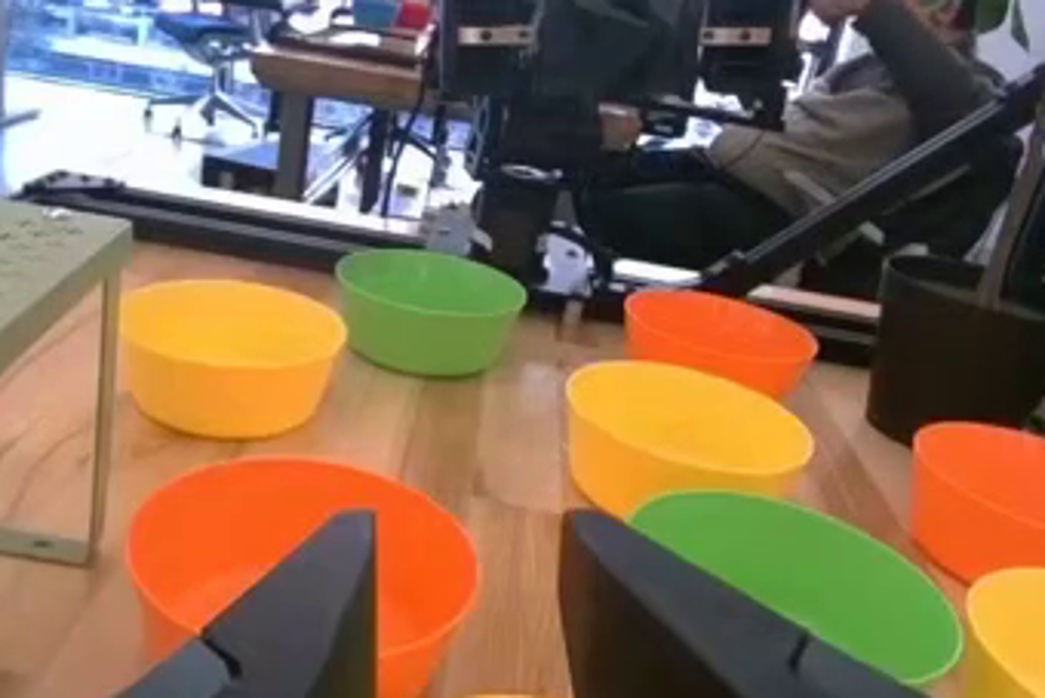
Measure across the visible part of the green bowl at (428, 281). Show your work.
Actual size ~ 10.0 cm
Opposite edges: (346, 298), (509, 330)
Size in pixels = sqrt((509 - 346)**2 + (330 - 298)**2) = 166 px
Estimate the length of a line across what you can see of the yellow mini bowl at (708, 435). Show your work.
Actual size ~ 11.9 cm
Opposite edges: (570, 441), (812, 441)
Size in pixels = 812 - 570 = 242 px
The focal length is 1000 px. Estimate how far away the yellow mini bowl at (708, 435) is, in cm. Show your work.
Distance from the camera = focal length * actual size / size in pixels = 1000 * 11.9 / 242 = 49.2 cm
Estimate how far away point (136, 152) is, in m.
4.423
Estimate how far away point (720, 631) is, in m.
0.076
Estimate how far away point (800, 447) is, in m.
0.478
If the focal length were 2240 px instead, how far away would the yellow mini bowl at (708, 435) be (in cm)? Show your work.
Distance from the camera = focal length * actual size / size in pixels = 2240 * 11.9 / 242 = 110.1 cm
